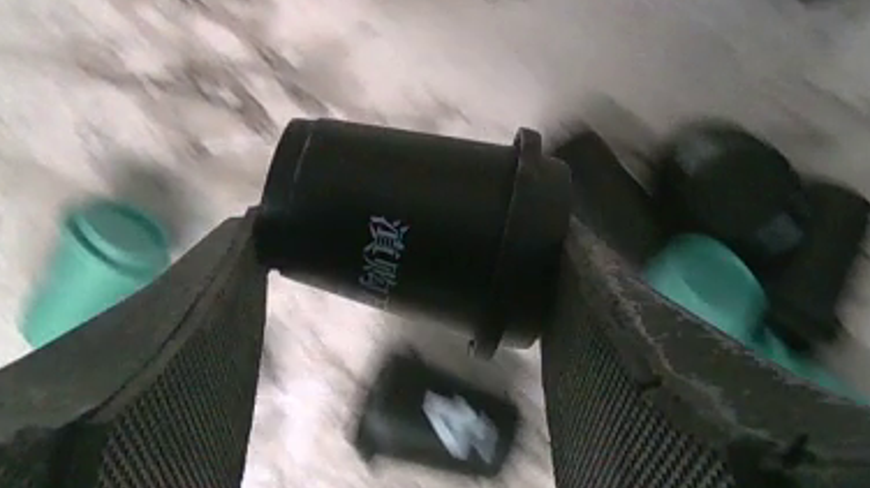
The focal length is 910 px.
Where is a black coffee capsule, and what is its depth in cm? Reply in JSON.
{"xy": [424, 415], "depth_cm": 24.5}
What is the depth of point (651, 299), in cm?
10.5
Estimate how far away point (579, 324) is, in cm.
11.2
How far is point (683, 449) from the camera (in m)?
0.071
